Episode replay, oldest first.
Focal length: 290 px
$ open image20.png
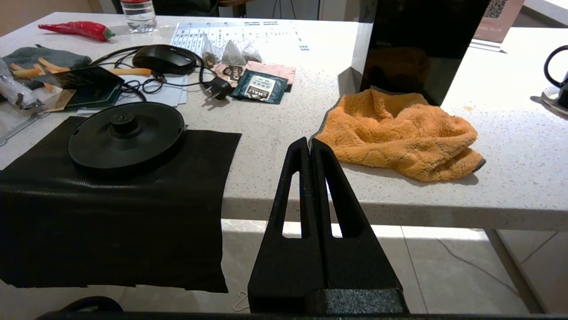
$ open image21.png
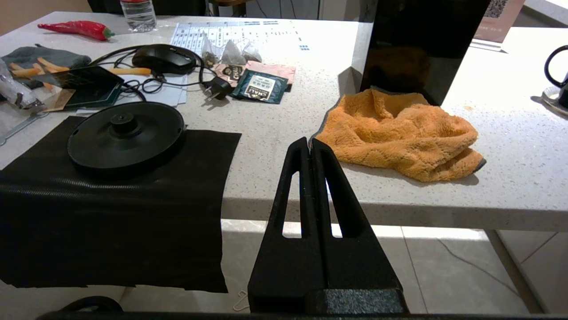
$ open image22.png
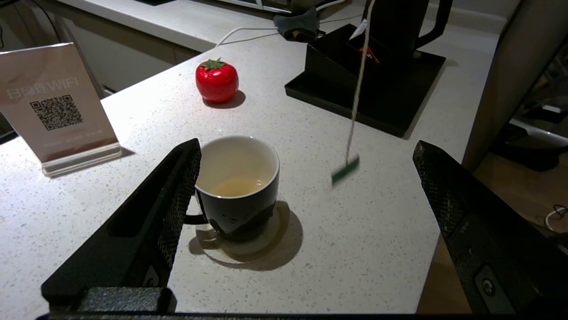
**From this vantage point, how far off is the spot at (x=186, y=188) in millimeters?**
Roughly 109mm.

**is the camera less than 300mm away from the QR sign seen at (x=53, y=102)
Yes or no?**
no

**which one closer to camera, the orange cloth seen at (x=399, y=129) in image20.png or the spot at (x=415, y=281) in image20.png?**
The orange cloth seen at (x=399, y=129) in image20.png is the nearer one.

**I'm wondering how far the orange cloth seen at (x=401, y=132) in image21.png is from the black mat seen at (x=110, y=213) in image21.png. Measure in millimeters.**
349mm

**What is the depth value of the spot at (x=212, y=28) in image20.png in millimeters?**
The spot at (x=212, y=28) in image20.png sits about 709mm away.

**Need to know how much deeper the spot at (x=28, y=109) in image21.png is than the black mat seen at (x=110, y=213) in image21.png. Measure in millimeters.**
Just about 107mm.

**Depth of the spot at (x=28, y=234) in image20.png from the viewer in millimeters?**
Estimated at 312mm.

